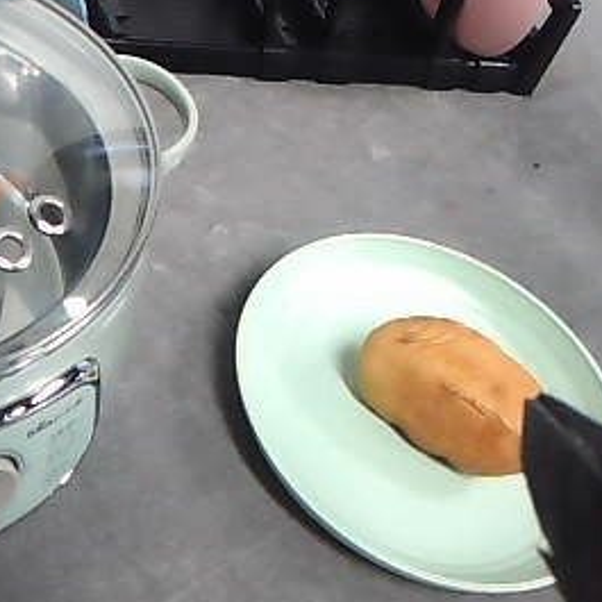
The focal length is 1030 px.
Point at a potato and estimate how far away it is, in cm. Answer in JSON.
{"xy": [435, 375], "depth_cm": 48.8}
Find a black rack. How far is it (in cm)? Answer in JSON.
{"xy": [303, 17], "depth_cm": 73.3}
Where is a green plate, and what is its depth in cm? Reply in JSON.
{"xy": [460, 532], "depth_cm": 48.1}
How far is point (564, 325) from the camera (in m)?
0.575
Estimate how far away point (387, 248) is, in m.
0.584
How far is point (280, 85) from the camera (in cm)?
70.2
